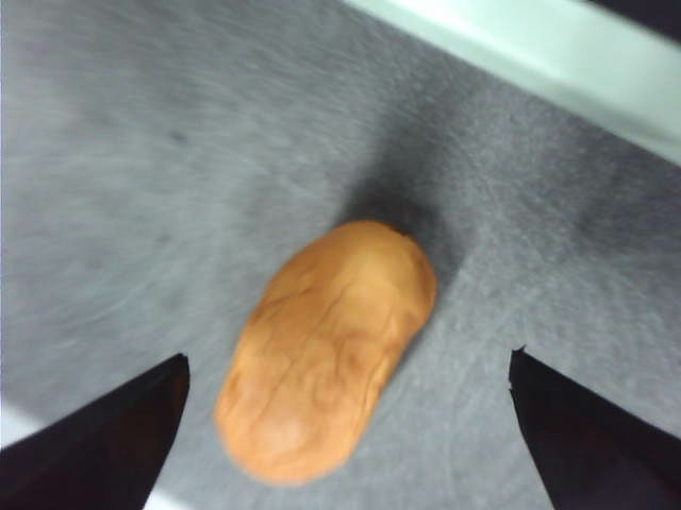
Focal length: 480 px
how wide would u say the potato near (332,324) is
A. 32 millimeters B. 46 millimeters C. 23 millimeters
Answer: B
camera to the potato near (332,324) distance pls
A. 137 millimeters B. 1456 millimeters C. 662 millimeters D. 301 millimeters
Answer: A
What size is the potato near (332,324) along its longest edge?
A. 86 millimeters B. 57 millimeters C. 129 millimeters
Answer: A
